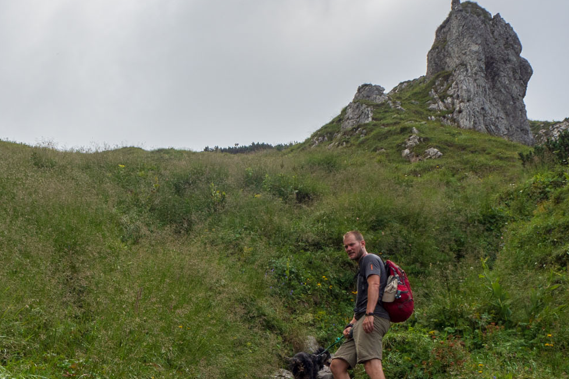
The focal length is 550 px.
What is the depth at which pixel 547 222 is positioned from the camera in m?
11.8

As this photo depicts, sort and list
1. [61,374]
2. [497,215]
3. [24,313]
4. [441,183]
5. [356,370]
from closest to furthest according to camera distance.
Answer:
[61,374], [24,313], [356,370], [497,215], [441,183]

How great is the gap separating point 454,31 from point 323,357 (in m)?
37.7

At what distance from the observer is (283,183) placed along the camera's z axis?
15.2 m

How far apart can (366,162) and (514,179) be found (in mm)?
4989

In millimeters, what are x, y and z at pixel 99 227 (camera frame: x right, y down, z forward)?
(-3004, 625, 8715)

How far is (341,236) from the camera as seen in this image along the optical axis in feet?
39.4

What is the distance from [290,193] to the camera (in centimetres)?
1461

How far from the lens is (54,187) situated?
938 cm

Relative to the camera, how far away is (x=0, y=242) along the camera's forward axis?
5501 millimetres

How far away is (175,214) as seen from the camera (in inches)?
467

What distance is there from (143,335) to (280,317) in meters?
4.24

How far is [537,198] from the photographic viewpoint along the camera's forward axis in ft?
45.4

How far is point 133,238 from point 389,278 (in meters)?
4.57

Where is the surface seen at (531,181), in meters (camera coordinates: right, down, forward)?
(6.26, -0.16, 14.70)

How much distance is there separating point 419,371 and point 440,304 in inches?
94.8

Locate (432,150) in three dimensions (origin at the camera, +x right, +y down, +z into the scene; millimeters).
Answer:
(5875, -1474, 22901)

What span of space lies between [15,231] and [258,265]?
4.64 meters

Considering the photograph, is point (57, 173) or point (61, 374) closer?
point (61, 374)

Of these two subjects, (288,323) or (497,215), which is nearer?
(288,323)

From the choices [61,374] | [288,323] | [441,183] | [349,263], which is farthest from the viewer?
[441,183]

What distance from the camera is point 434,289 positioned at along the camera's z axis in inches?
395

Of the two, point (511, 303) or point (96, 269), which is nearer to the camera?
point (96, 269)
